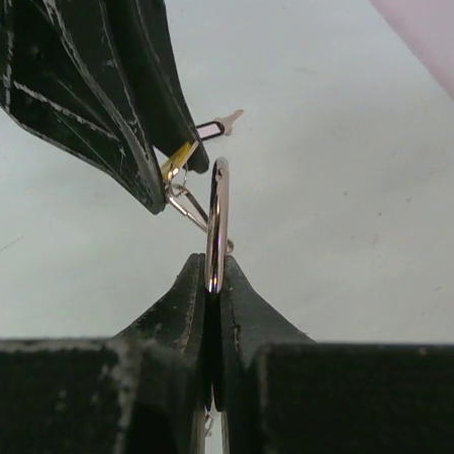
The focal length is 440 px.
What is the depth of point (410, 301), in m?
0.470
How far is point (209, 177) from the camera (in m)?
0.489
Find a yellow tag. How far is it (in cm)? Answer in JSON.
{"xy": [177, 161], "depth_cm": 18.7}
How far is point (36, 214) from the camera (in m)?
0.425
